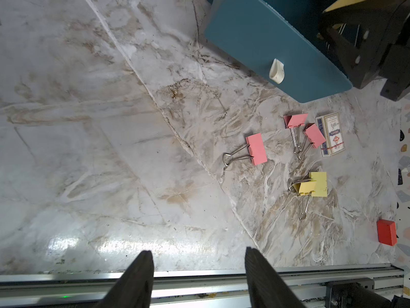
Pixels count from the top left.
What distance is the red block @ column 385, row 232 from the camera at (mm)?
493 millimeters
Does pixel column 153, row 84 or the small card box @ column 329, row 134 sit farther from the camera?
the small card box @ column 329, row 134
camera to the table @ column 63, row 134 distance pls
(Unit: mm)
200 millimeters
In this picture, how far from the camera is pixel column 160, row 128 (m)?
0.251 meters
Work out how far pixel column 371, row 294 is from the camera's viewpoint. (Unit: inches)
15.9 inches
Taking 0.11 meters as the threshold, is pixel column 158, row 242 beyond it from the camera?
yes
